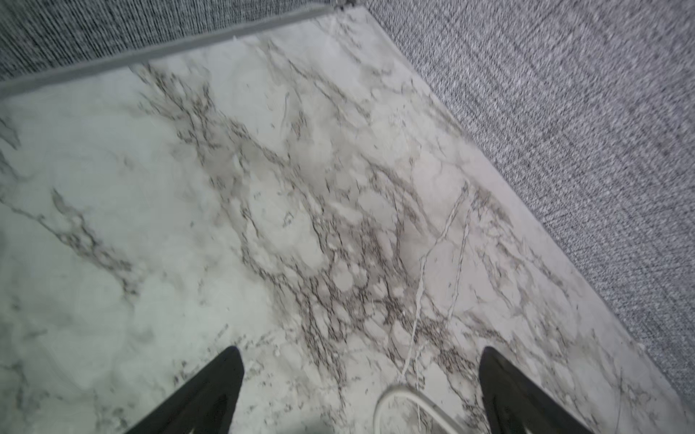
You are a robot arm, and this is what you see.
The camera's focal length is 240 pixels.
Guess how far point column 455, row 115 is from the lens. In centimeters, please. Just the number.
40.8
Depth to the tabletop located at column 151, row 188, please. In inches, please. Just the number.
8.3
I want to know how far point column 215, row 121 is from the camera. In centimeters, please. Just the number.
25.0
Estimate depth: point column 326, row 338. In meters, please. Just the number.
0.228
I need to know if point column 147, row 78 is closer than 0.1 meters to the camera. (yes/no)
No.
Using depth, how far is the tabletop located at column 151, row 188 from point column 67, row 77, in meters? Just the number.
0.116
